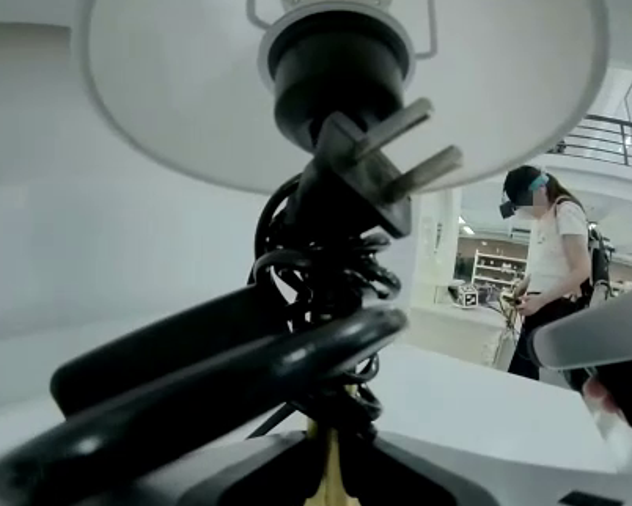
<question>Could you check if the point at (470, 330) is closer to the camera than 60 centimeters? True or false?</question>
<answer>False</answer>
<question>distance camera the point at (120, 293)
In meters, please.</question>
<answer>0.294</answer>
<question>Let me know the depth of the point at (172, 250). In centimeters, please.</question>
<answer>35.7</answer>
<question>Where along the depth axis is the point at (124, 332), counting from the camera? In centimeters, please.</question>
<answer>28.1</answer>
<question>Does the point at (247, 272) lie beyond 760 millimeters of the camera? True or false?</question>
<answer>False</answer>
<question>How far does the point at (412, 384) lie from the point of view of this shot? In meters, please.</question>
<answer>0.306</answer>
